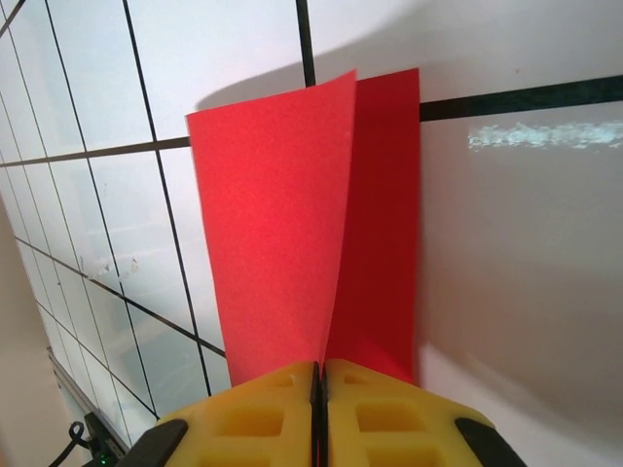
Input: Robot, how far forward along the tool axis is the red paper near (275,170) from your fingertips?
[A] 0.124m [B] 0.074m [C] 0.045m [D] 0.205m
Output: C
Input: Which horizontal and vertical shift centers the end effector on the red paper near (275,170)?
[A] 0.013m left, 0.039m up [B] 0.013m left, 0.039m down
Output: A
